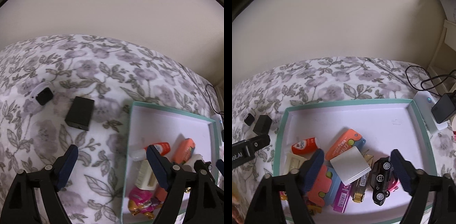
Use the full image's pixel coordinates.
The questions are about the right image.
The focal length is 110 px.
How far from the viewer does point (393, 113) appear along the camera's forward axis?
8.55 inches

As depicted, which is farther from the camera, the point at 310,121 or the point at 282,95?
the point at 282,95

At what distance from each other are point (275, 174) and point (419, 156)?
0.281 meters

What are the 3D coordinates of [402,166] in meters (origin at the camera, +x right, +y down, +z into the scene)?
(0.048, 0.045, 0.071)

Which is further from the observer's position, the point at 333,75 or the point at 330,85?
the point at 333,75

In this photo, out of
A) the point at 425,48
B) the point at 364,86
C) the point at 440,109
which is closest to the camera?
the point at 440,109

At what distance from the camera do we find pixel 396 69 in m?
0.322

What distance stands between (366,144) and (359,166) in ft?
0.222

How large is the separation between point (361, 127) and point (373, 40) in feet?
1.146

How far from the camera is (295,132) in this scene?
0.697ft

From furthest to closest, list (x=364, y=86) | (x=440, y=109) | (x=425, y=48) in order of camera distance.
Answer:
(x=425, y=48) > (x=364, y=86) > (x=440, y=109)

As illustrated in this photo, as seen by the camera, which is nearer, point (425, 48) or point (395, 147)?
point (395, 147)

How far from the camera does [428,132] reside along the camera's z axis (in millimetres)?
185

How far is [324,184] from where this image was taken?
0.436ft

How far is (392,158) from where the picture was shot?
91mm

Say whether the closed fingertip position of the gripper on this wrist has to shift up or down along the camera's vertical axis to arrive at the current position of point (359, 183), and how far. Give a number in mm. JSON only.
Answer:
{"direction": "down", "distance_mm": 57}

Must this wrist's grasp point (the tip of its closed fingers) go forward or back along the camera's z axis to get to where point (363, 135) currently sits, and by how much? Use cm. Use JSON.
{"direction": "forward", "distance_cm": 7.0}

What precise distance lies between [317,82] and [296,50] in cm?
24.1

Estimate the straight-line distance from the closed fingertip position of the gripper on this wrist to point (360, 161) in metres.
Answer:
0.016

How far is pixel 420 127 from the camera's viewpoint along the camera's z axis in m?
0.175

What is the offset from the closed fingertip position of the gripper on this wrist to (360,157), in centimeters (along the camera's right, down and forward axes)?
(0.4, 1.2, 0.4)

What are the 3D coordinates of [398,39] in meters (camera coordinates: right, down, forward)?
(0.205, -0.300, 0.313)

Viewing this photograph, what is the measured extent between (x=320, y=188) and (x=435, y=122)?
0.262m

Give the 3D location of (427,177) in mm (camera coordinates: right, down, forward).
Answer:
(61, 48, 49)

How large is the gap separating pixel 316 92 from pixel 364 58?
0.231 meters

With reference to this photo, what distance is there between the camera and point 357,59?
0.363 m

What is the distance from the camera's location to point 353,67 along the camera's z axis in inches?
13.01
